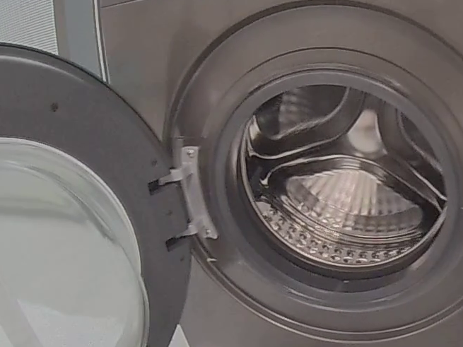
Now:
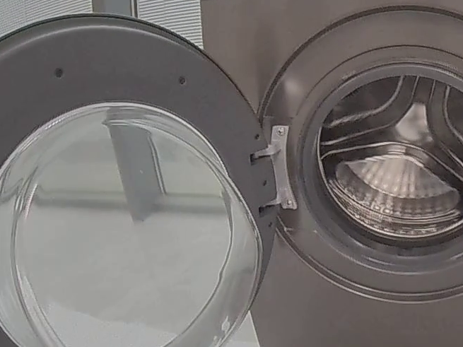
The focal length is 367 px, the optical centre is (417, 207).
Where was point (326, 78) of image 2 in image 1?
[233, 89]
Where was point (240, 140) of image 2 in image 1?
[135, 167]
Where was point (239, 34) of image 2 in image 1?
[141, 47]
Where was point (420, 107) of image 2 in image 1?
[371, 115]
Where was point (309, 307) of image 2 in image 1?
[246, 342]
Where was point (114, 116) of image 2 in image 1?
out of view
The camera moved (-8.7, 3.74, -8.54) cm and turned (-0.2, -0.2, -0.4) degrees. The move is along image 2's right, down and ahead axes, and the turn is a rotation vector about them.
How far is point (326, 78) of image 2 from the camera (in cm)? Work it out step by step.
Same point in image 1: (233, 89)
Lens distortion: too large to triangulate
Depth by eye ~ 47.2 cm
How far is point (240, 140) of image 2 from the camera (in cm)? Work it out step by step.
Same point in image 1: (135, 167)
Lens distortion: too large to triangulate
Depth by eye ~ 42.9 cm
